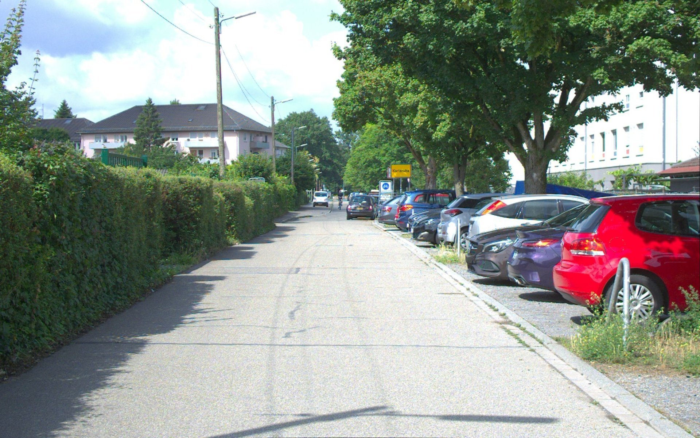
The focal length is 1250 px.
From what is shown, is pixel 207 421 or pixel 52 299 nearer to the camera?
pixel 207 421

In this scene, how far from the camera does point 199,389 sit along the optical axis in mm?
9546

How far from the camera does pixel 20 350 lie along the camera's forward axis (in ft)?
34.6

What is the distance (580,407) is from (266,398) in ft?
7.54

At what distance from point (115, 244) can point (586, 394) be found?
23.4 feet

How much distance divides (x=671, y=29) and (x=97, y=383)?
15.8 meters

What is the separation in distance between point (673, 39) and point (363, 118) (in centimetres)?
3080

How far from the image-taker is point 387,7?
2610cm

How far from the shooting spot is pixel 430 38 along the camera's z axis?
2481 centimetres

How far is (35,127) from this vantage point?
47.5ft

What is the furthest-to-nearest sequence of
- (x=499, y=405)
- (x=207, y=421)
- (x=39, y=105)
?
(x=39, y=105) → (x=499, y=405) → (x=207, y=421)

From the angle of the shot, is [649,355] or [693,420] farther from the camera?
[649,355]

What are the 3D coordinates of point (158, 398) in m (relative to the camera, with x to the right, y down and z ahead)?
(-1.38, 1.33, 9.11)

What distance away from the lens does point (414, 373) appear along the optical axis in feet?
34.6

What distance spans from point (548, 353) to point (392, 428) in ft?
13.4

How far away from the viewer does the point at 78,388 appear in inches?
375

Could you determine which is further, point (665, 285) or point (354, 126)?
point (354, 126)

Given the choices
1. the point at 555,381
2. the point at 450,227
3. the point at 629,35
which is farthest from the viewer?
the point at 450,227

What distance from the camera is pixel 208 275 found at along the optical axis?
21.6 metres

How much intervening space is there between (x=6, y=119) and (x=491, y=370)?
5662 millimetres

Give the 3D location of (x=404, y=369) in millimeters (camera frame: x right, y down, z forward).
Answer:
(491, 1324, 10751)

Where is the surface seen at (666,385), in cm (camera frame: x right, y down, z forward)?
(260, 138, 1018)

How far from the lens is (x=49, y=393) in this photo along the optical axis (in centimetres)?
932
